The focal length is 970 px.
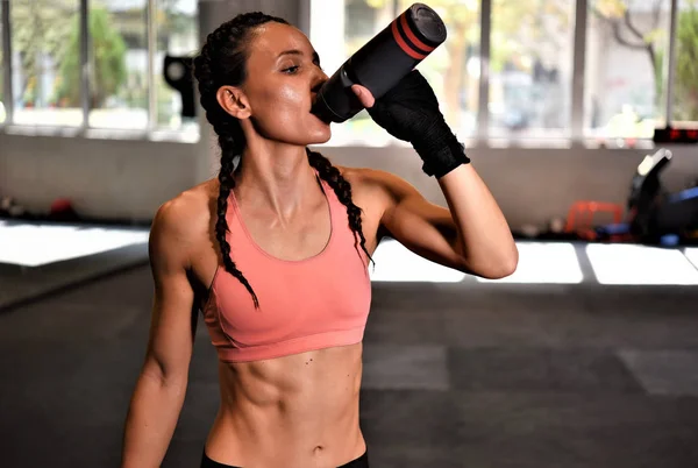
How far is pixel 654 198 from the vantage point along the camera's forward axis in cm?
878

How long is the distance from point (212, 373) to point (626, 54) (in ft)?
21.7

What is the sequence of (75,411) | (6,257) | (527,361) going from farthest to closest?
1. (6,257)
2. (527,361)
3. (75,411)

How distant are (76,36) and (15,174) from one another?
168cm

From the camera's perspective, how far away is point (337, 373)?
1.52 metres

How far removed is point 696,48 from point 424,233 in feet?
29.6

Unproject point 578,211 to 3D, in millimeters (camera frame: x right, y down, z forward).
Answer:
(2277, -225, 9602)

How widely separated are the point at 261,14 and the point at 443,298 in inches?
202

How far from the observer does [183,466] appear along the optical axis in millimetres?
3447

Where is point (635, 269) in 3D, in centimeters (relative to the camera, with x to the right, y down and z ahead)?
(224, 28, 758)

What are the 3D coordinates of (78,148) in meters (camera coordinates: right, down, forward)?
(-2.98, -0.94, 10.68)

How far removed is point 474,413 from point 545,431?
0.33m

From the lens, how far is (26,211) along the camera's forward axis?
10.7 metres

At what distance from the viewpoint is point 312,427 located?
1.53 m

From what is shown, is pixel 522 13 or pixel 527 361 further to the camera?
pixel 522 13

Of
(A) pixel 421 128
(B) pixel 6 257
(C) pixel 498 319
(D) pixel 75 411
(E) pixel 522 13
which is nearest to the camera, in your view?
(A) pixel 421 128

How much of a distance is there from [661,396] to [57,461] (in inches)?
101

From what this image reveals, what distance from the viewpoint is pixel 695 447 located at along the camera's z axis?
3.64m

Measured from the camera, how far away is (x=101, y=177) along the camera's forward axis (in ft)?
34.6

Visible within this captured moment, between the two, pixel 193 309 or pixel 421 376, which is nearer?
pixel 193 309

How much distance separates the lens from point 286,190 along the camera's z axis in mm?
1558

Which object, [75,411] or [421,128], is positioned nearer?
[421,128]

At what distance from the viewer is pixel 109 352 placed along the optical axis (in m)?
5.03
